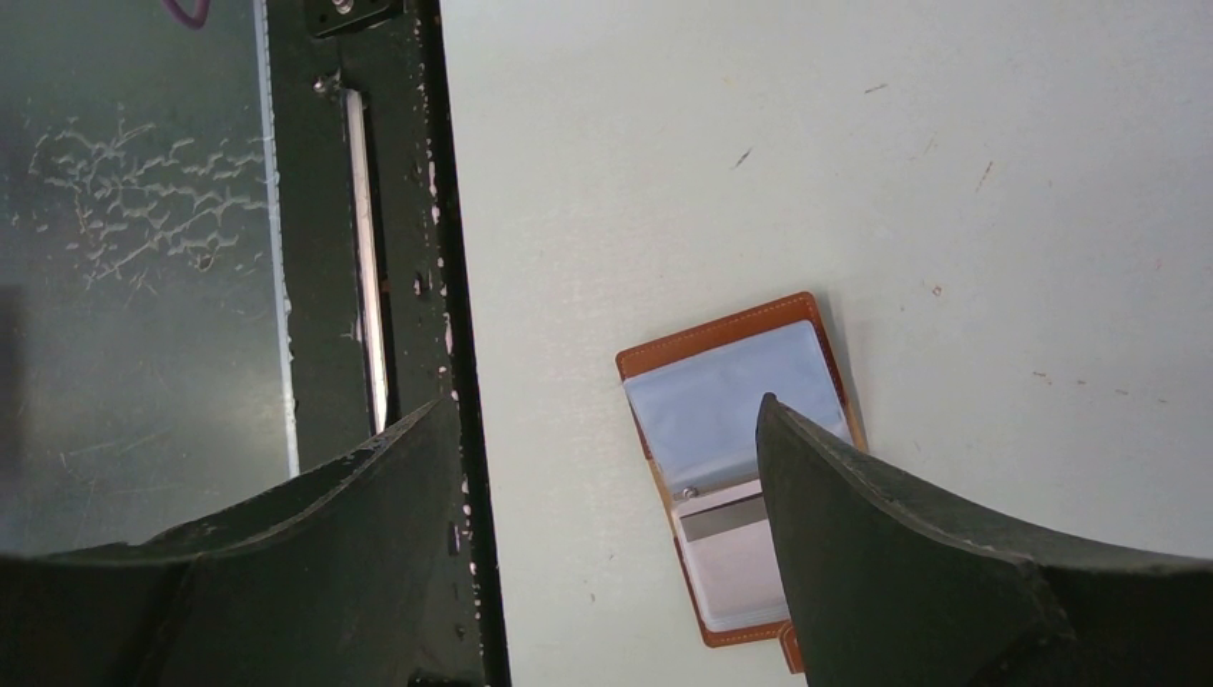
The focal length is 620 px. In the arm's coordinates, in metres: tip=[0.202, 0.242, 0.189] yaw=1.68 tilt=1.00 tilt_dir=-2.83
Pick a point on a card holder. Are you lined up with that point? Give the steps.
Card holder: at (697, 432)
Going straight down, the gripper lands at: (704, 403)
Gap right in the image ≈ -0.005 m
Gap up in the image ≈ -0.015 m
Image right, in the arm's axes = (cos(yaw), sin(yaw)) = (cos(1.68), sin(1.68)) = (-0.109, 0.994)
Image up, in the arm's axes = (-sin(yaw), cos(yaw)) = (-0.994, -0.109)
Move = gap right × image right + gap up × image up = -0.005 × (-0.109, 0.994) + (-0.015) × (-0.994, -0.109) = (0.015, -0.003) m
New position = tip + move = (0.202, 0.242) + (0.015, -0.003) = (0.217, 0.239) m
Distance to move = √(0.015² + (-0.003)²) = 0.015 m
Lined up (within 0.02 m)? 0.015 < 0.02, so yes
